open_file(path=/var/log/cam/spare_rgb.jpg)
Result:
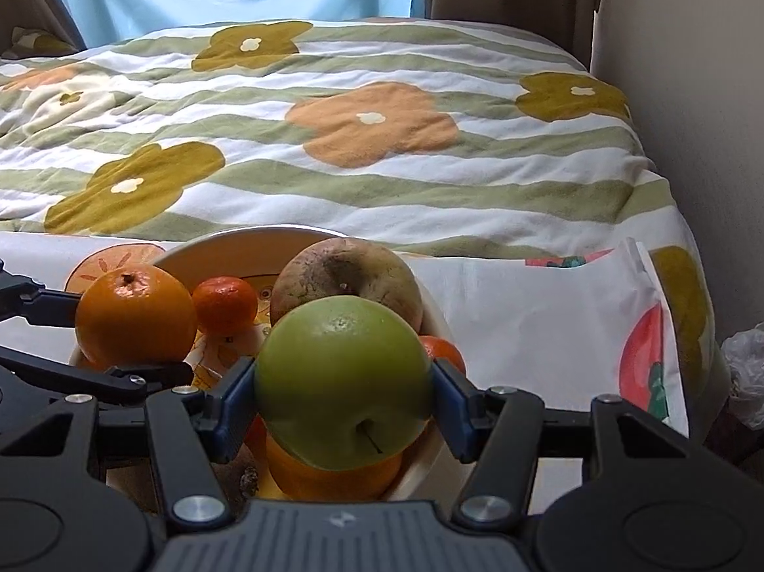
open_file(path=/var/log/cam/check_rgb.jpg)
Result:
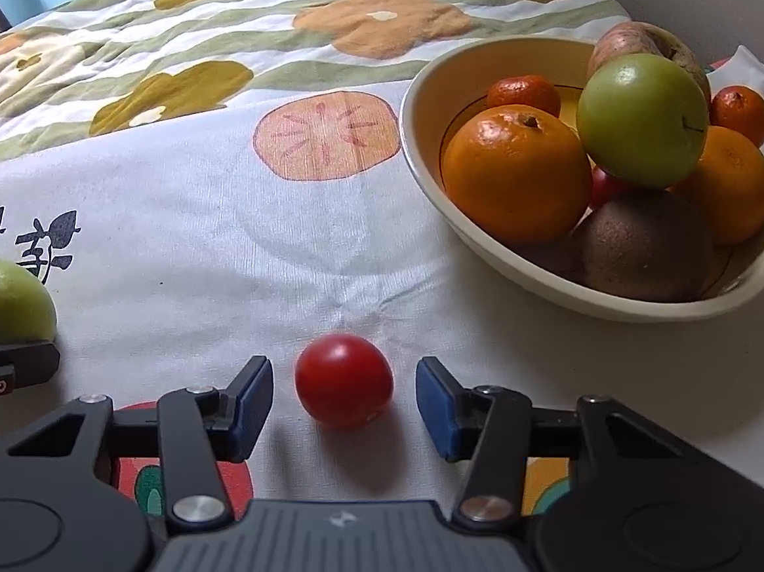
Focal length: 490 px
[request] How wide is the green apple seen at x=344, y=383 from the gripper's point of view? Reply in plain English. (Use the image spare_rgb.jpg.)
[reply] The green apple seen at x=344, y=383 is approximately 47 millimetres in width.
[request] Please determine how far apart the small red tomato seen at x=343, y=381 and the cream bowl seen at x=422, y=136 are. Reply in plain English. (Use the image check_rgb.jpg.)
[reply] The cream bowl seen at x=422, y=136 lies at a distance from the small red tomato seen at x=343, y=381 of about 122 millimetres.
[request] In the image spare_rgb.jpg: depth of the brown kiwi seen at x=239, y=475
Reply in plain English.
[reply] The brown kiwi seen at x=239, y=475 has a depth from the camera of 181 millimetres.
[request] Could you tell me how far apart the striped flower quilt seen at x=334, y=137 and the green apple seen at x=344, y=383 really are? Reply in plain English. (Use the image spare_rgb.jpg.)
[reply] As the crow flies, the striped flower quilt seen at x=334, y=137 to the green apple seen at x=344, y=383 is 673 millimetres.
